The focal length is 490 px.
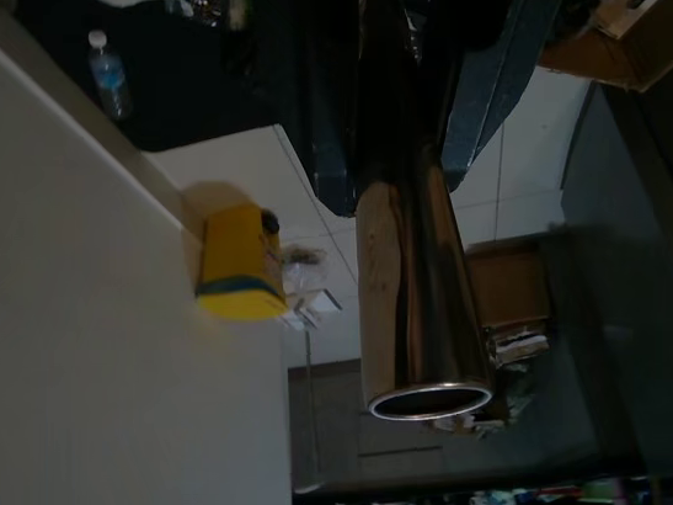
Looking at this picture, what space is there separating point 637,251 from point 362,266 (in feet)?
3.626

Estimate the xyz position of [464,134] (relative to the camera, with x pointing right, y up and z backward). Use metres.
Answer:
(0.020, 0.018, -0.077)

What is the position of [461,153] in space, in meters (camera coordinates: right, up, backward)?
(0.020, 0.016, -0.080)

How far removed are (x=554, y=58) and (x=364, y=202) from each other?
92.9 cm

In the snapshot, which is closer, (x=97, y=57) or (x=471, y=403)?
(x=471, y=403)

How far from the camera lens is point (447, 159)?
8.0cm

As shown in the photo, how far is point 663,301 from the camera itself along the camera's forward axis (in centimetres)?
92.5

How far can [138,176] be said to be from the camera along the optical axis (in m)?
1.152

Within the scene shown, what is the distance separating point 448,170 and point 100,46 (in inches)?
38.92

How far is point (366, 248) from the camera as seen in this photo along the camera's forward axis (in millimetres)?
71

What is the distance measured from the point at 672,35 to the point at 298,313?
1471 millimetres

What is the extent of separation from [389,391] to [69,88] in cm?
110.4

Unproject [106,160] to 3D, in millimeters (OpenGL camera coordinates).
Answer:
(-496, 197, -1053)

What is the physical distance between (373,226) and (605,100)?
1.158 meters

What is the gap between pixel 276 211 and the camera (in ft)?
4.767

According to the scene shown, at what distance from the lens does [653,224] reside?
91.6 centimetres

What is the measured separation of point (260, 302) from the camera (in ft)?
4.384

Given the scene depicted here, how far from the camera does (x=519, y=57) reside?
0.224ft

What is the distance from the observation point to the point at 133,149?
115.1 cm
